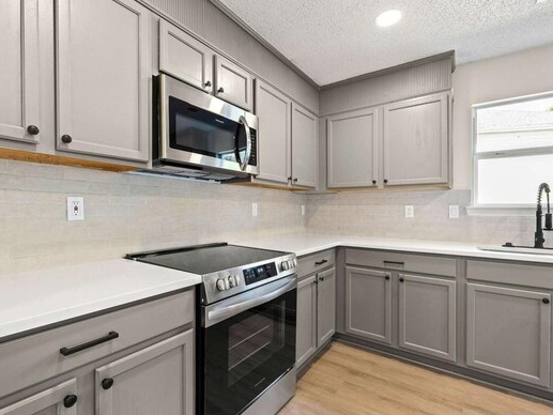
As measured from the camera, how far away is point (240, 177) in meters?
2.04

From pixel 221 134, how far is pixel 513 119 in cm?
255

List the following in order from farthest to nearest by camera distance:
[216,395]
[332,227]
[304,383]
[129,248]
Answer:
[332,227] → [304,383] → [129,248] → [216,395]

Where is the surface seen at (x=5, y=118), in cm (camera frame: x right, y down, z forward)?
(-96, -32, 100)

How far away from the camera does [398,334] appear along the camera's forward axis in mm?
2449

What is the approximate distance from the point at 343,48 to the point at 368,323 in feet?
7.59

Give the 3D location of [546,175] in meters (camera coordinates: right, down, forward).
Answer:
(2.21, -0.26, 2.55)

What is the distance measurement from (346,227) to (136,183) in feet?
7.54

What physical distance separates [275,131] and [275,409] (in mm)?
2007

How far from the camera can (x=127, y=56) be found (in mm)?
1379

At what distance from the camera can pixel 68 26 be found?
1.17 m

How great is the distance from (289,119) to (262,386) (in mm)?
2101

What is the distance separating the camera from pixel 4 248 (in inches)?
48.1

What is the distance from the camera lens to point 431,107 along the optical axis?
8.81ft

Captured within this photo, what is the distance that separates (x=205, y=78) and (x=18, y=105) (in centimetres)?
99

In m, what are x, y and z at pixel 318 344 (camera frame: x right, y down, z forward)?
(0.33, 1.10, 2.35)

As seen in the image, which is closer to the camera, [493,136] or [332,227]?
[493,136]

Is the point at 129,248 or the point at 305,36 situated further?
the point at 305,36

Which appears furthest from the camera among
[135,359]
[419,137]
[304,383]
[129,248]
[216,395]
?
[419,137]

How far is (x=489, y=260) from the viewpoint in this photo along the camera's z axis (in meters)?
2.13

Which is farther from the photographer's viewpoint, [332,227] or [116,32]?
[332,227]

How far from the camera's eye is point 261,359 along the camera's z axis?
1.65m

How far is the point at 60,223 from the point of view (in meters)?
1.41
